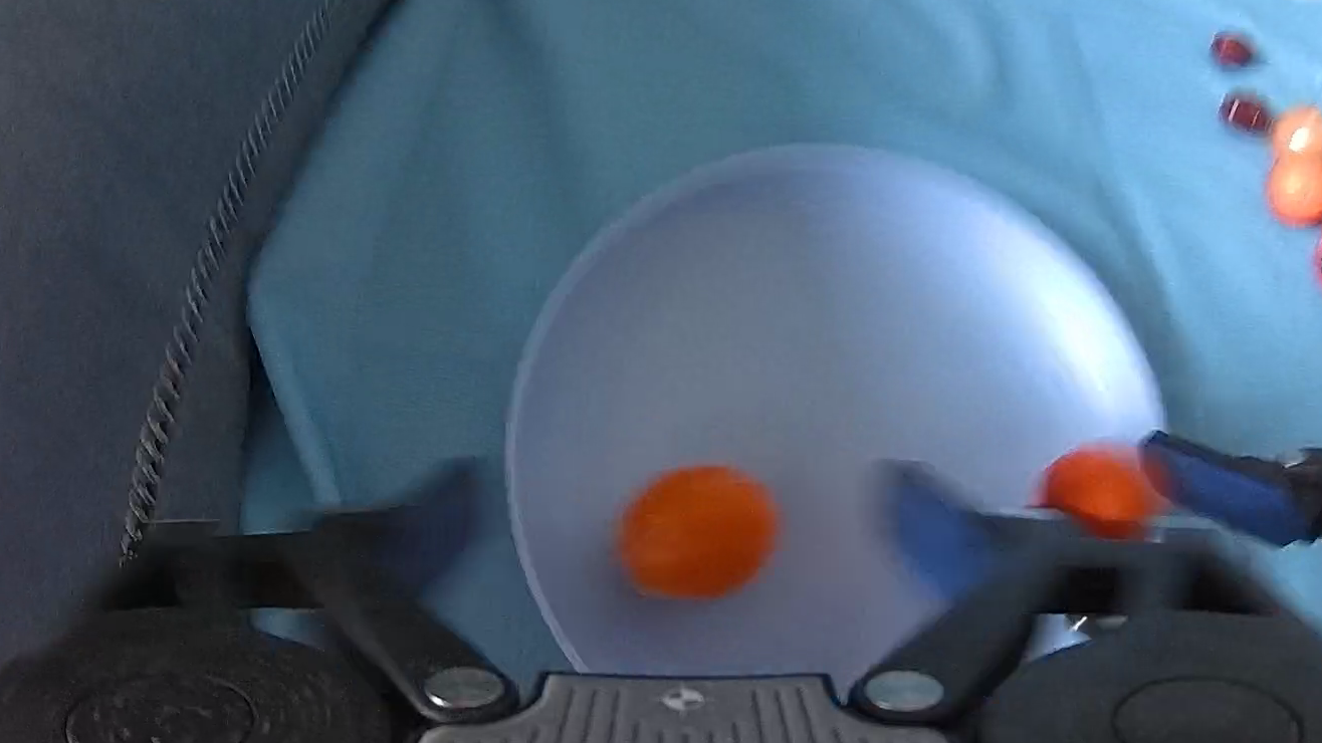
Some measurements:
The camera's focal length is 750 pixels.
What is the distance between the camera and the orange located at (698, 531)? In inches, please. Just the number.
6.9
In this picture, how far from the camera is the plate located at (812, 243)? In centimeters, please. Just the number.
24.0
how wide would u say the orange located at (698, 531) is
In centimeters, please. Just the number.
4.1
